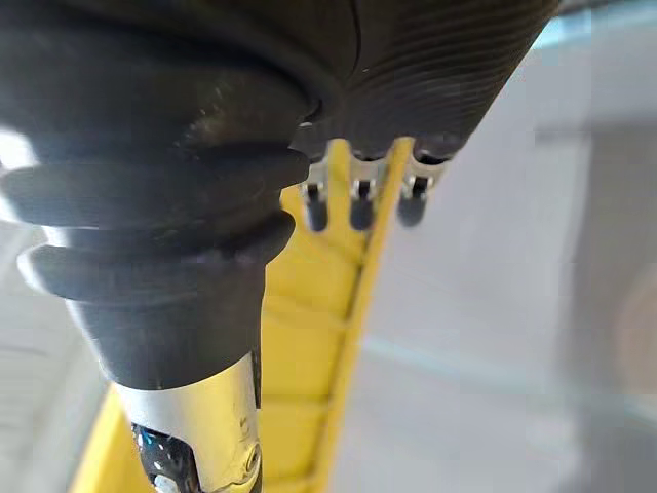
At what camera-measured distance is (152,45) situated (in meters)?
0.04

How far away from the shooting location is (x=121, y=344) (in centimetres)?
6.4

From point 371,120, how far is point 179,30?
0.06 metres

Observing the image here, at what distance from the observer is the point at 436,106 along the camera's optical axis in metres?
0.08

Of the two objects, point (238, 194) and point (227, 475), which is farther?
point (227, 475)

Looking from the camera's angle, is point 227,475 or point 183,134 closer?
point 183,134

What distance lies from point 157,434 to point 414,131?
0.353ft

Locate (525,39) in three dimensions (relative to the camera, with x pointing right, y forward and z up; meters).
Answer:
(0.041, 0.062, 0.044)

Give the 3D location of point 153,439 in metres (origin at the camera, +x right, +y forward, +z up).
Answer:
(-0.041, 0.077, -0.044)

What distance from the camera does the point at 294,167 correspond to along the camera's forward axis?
2.90 inches

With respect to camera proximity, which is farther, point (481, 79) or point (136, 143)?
point (481, 79)

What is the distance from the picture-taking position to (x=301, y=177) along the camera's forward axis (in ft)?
0.26

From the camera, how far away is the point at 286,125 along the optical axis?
66mm

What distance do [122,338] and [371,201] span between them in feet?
0.41

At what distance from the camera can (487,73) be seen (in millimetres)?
70

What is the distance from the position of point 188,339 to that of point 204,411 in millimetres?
22

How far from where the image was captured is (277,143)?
0.07 meters

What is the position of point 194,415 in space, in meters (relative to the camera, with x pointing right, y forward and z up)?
(-0.030, 0.076, -0.038)

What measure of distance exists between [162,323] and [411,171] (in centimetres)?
12.1

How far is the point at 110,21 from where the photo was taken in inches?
1.51

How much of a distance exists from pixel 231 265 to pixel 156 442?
0.167 feet
